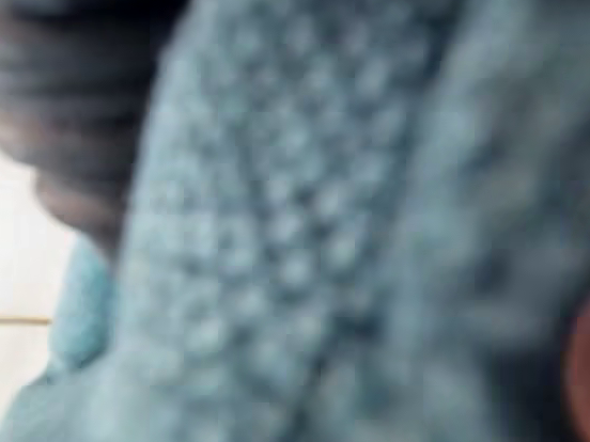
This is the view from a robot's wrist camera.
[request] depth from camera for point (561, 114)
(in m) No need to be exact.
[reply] Approx. 0.04 metres.
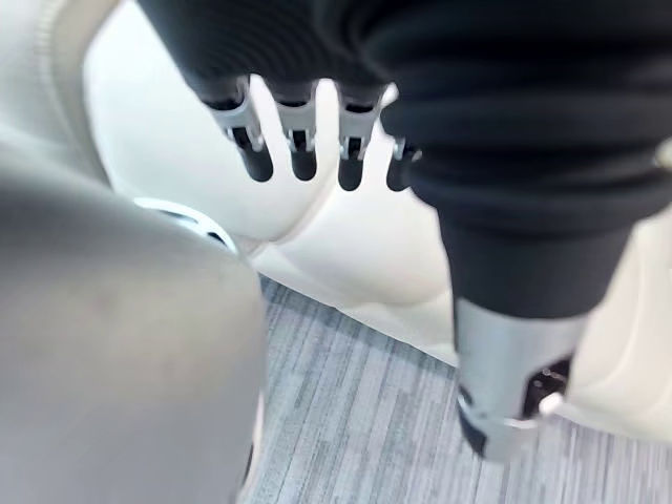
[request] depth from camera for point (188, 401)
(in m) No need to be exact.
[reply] Approx. 0.14 metres.
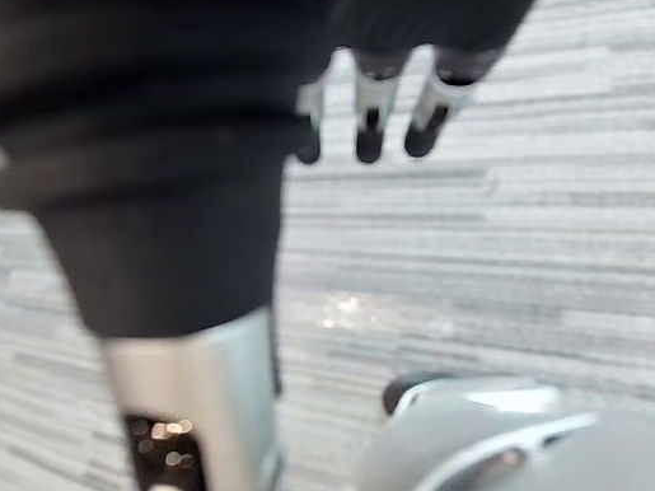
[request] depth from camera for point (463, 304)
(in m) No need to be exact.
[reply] Approx. 0.51 metres.
